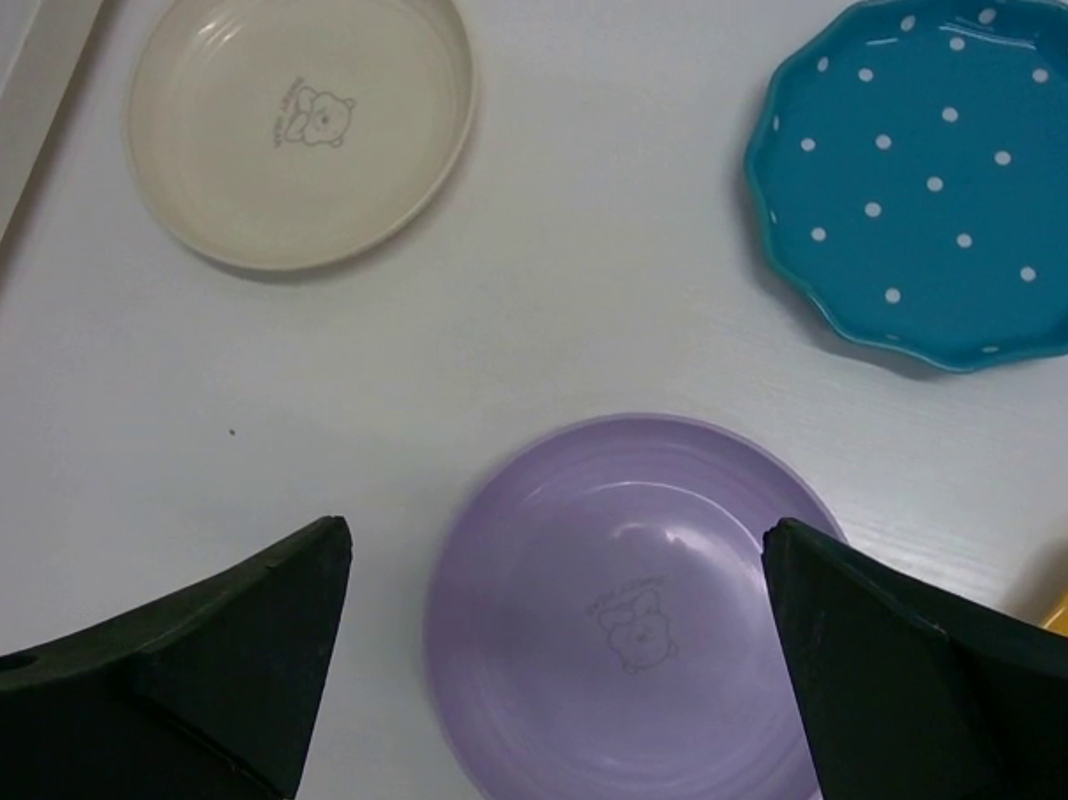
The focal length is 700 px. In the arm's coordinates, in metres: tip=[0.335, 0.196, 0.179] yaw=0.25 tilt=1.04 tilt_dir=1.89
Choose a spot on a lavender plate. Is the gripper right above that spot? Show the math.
Lavender plate: pixel (611, 680)
Where the gripper would land: (607, 547)
Gap right in the picture ≈ 0.001 m
Gap up in the picture ≈ -0.062 m
Picture right, in the arm's axes = (cos(yaw), sin(yaw)) = (cos(0.25), sin(0.25)) = (0.969, 0.247)
Picture up, in the arm's axes = (-sin(yaw), cos(yaw)) = (-0.247, 0.969)
Move = gap right × picture right + gap up × picture up = 0.001 × (0.969, 0.247) + (-0.062) × (-0.247, 0.969) = (0.016, -0.060) m
Target = tip + move = (0.335, 0.196) + (0.016, -0.060) = (0.351, 0.136) m
Distance to move = √(0.016² + (-0.060)²) = 0.062 m
Lined up (within 0.02 m)? 0.062 ≥ 0.02, so no
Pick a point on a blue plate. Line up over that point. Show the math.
Blue plate: pixel (932, 158)
Where the gripper would land: (607, 547)
Gap right in the picture ≈ 0.166 m
Gap up in the picture ≈ 0.189 m
Picture right, in the arm's axes = (cos(yaw), sin(yaw)) = (cos(0.25), sin(0.25)) = (0.969, 0.247)
Picture up, in the arm's axes = (-sin(yaw), cos(yaw)) = (-0.247, 0.969)
Move = gap right × picture right + gap up × picture up = 0.166 × (0.969, 0.247) + 0.189 × (-0.247, 0.969) = (0.114, 0.224) m
Target = tip + move = (0.335, 0.196) + (0.114, 0.224) = (0.449, 0.420) m
Distance to move = √(0.114² + 0.224²) = 0.251 m
Lined up already (within 0.02 m)? 0.251 ≥ 0.02, so no
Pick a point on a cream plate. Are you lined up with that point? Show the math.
Cream plate: pixel (297, 128)
Where the gripper would land: (607, 547)
Gap right in the picture ≈ -0.169 m
Gap up in the picture ≈ 0.234 m
Picture right, in the arm's axes = (cos(yaw), sin(yaw)) = (cos(0.25), sin(0.25)) = (0.969, 0.247)
Picture up, in the arm's axes = (-sin(yaw), cos(yaw)) = (-0.247, 0.969)
Move = gap right × picture right + gap up × picture up = -0.169 × (0.969, 0.247) + 0.234 × (-0.247, 0.969) = (-0.222, 0.185) m
Target = tip + move = (0.335, 0.196) + (-0.222, 0.185) = (0.113, 0.381) m
Distance to move = √((-0.222)² + 0.185²) = 0.289 m
Lined up (within 0.02 m)? 0.289 ≥ 0.02, so no
